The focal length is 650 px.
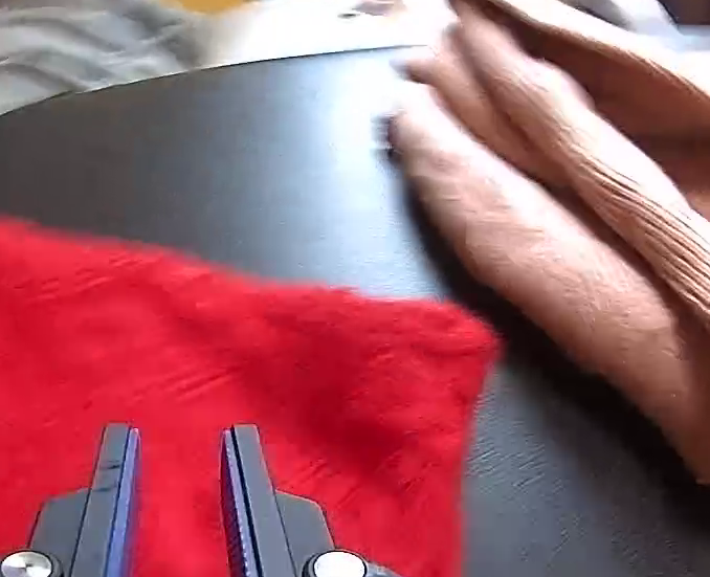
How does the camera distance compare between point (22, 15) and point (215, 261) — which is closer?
point (215, 261)

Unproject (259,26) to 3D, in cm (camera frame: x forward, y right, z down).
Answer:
(74.1, -10.5, -32.1)

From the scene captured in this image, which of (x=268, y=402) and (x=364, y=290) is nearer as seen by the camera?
(x=268, y=402)

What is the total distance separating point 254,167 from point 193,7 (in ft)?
2.283

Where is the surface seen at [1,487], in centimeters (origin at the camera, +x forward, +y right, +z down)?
(12.0, -7.4, 4.5)

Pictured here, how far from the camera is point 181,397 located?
0.157 m

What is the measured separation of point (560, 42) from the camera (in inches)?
10.84

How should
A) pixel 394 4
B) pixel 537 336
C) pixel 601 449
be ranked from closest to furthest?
pixel 601 449 < pixel 537 336 < pixel 394 4

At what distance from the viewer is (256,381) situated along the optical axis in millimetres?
164

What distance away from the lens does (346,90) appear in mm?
406

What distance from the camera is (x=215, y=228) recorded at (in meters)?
0.307

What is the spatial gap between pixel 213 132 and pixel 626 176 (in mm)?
255

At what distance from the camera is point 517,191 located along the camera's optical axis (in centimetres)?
24.9

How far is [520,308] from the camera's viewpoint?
0.241 metres

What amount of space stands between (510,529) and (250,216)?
19.5cm

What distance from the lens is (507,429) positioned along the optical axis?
21.4 centimetres

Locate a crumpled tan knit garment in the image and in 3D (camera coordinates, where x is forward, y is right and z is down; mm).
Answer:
(701, 231), at (183, 112, -16)

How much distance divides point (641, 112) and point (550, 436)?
0.491 feet
